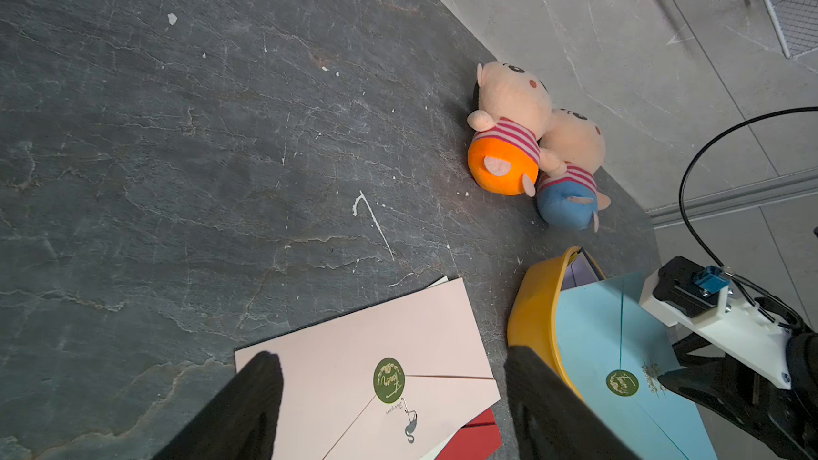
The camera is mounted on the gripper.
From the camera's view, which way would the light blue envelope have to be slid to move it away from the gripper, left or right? right
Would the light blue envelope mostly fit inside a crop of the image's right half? yes
